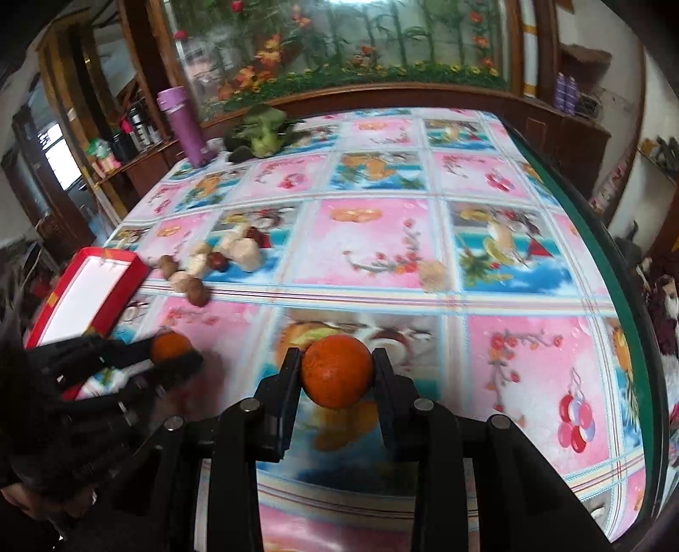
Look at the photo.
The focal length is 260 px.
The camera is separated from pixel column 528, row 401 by 4.9 inches.
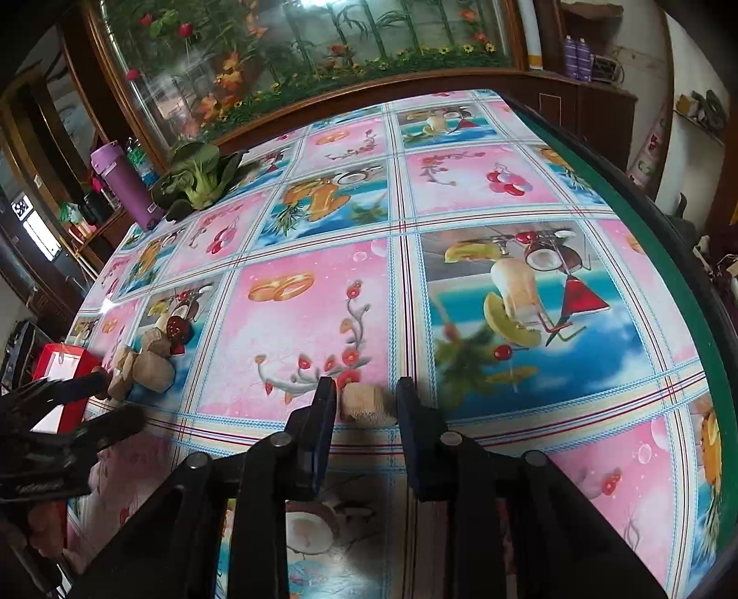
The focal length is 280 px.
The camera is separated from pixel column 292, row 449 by 2.9 inches.
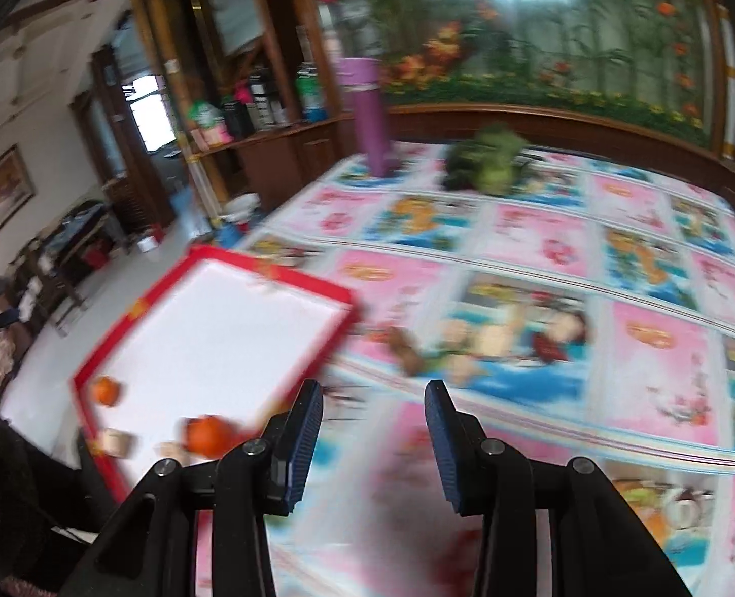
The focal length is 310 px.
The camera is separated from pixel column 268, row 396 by 8.9 inches.
